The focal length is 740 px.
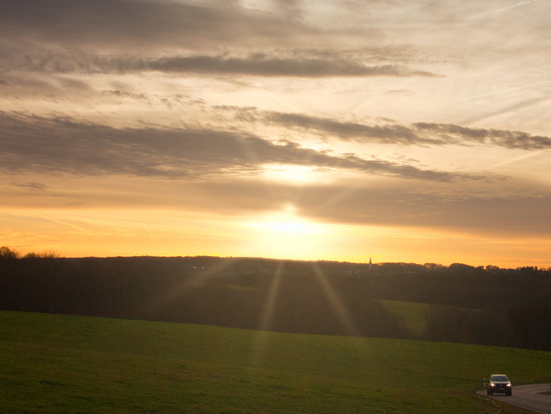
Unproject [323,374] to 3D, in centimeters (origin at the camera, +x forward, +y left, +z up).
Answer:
(5741, -399, -1261)

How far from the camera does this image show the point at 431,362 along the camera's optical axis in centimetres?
7487

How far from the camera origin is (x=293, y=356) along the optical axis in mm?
66087

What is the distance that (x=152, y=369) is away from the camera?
3969cm

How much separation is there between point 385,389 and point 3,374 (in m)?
19.6

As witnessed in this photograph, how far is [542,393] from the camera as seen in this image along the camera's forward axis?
204 ft

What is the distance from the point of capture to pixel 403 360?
73005 millimetres

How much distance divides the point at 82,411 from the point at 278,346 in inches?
1768

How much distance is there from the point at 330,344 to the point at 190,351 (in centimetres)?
1681

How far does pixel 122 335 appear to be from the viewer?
67.3m

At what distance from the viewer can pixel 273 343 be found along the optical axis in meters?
72.2

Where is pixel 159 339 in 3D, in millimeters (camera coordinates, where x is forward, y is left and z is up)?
(68200, 9209, -11215)

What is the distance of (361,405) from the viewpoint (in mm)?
33670

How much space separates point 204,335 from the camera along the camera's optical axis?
240 ft

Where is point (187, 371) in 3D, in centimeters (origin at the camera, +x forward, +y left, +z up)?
(4083, 412, -844)
